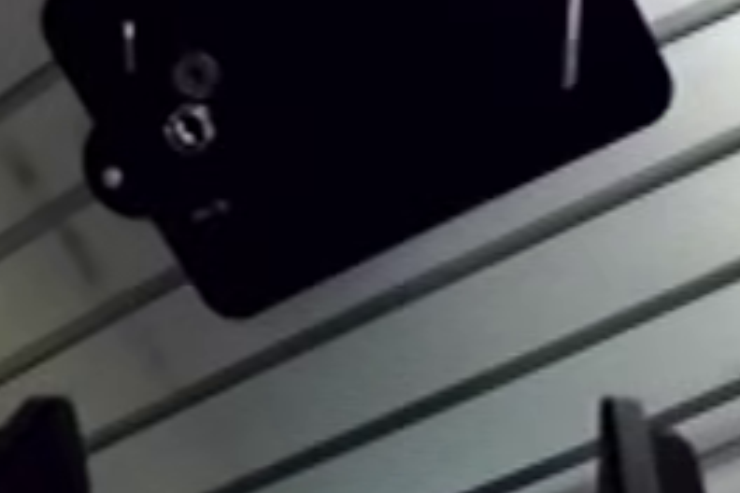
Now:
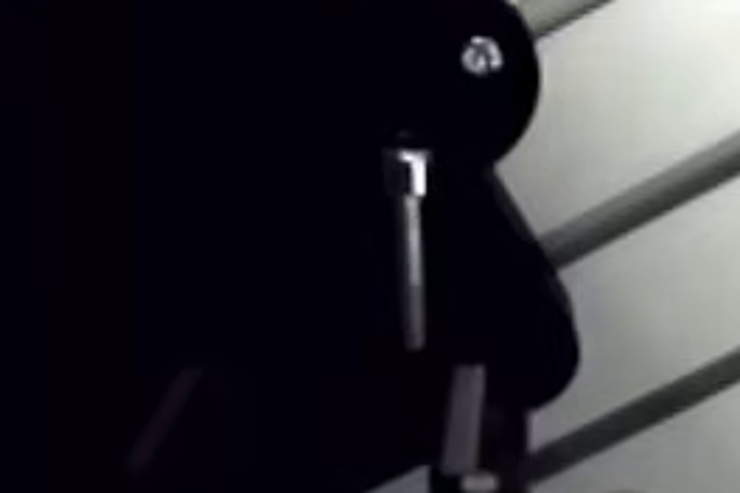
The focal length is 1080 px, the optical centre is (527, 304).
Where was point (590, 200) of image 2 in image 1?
[679, 3]
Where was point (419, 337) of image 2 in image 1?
[571, 77]
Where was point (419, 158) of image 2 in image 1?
out of view
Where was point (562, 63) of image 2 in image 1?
out of view
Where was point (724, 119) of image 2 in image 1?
out of view
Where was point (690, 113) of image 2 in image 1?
out of view
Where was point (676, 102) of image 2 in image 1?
out of view
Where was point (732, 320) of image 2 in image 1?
out of view
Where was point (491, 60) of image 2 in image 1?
out of view
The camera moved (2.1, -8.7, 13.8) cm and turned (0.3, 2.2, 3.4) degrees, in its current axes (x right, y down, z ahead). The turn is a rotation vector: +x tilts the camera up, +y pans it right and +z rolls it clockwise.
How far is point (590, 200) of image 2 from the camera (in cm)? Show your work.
Match in image 1: (679, 3)
Lens distortion: too large to triangulate
Estimated depth ≈ 24.5 cm
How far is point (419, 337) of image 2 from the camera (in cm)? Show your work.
Match in image 1: (571, 77)
Lens distortion: small
Corrected for the turn = (571, 77) rotated by (-0.3, -2.2, -3.4) degrees = (516, 82)
Parallax in y = 82 - 337 = -255 px
Pixels from centre = 82 - 304 = -222 px
Depth = (focal length * move down - pixels from centre * move ahead) / parallax = (1080 * (-8.7) - (-222) * 13.8) / (-255) = (-9396 - (-3063.6)) / (-255) = -6332.4 / (-255) = 24.8 cm
